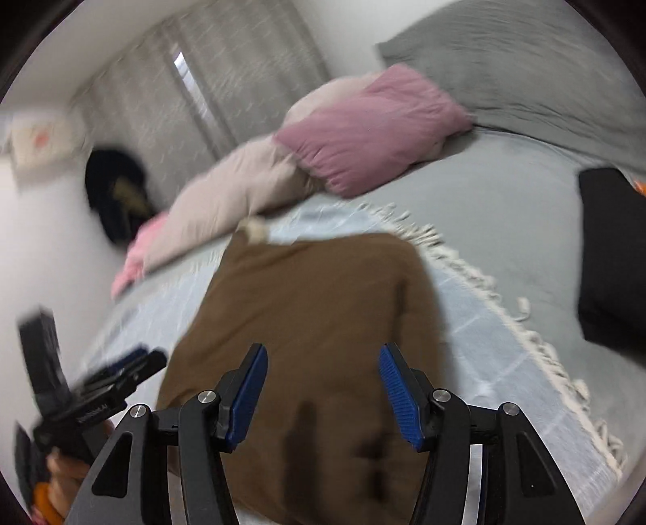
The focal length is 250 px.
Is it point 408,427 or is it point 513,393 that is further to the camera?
point 513,393

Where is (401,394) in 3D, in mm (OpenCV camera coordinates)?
(30, 44, 86)

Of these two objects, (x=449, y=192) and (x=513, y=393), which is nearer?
(x=513, y=393)

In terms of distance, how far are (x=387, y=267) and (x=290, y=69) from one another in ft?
7.546

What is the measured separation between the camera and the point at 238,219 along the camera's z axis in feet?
2.514

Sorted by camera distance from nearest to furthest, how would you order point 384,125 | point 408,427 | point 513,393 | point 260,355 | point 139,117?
point 408,427
point 260,355
point 513,393
point 384,125
point 139,117

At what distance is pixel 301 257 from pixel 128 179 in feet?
7.652

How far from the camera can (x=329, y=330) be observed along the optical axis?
201mm

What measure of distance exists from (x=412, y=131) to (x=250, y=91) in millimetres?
1819

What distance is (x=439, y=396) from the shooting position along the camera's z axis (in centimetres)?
7.4

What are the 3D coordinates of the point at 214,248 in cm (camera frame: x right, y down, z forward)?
(-34.8, -9.8, 73.3)

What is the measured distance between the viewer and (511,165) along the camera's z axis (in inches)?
16.73

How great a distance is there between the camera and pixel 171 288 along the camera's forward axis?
614 millimetres

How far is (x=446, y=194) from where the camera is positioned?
44.1 centimetres

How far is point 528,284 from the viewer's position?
22.1cm

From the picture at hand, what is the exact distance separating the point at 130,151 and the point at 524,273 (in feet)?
8.907

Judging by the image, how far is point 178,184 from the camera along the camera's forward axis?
1.903m

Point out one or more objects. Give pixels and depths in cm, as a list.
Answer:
- brown garment (315, 323): 21.2 cm
